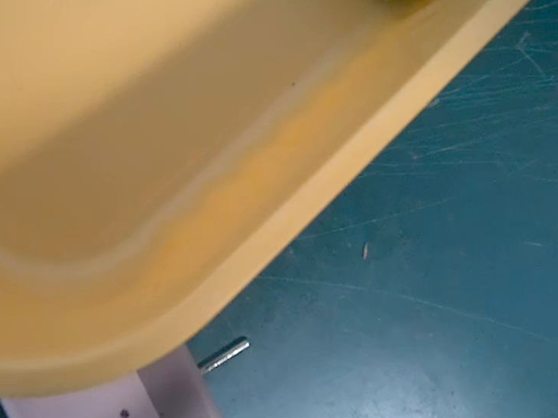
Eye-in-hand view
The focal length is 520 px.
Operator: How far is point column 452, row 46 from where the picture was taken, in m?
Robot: around 0.107 m
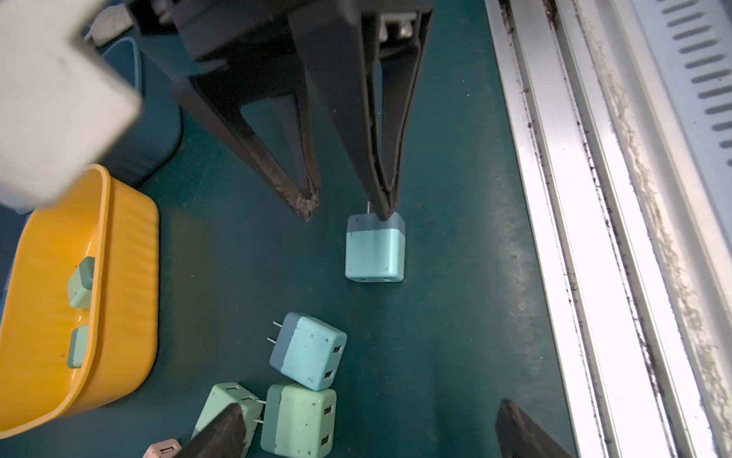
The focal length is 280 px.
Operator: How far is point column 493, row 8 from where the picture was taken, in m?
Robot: around 0.243 m
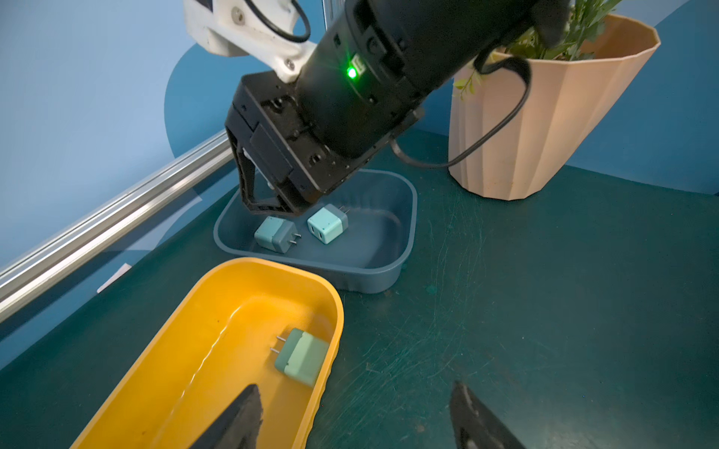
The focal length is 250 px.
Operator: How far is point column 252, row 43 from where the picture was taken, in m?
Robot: around 0.122 m
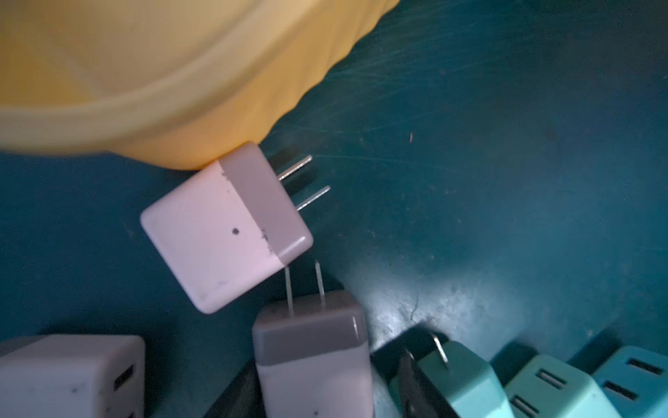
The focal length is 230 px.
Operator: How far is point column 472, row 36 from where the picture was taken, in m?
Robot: around 0.112 m
